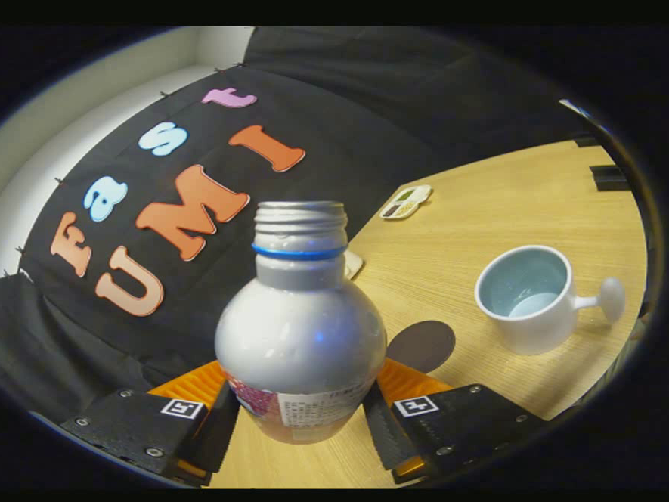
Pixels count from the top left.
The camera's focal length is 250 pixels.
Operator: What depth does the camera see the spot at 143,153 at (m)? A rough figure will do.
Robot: 0.55 m
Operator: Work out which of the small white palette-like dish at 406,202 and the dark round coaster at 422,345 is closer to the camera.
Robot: the dark round coaster
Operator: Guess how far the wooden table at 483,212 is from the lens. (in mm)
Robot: 289 mm
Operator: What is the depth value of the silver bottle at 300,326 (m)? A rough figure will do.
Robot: 0.08 m
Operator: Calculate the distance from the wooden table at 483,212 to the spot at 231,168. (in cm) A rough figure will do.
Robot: 63 cm
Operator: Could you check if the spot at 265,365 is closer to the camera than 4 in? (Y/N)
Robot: Y
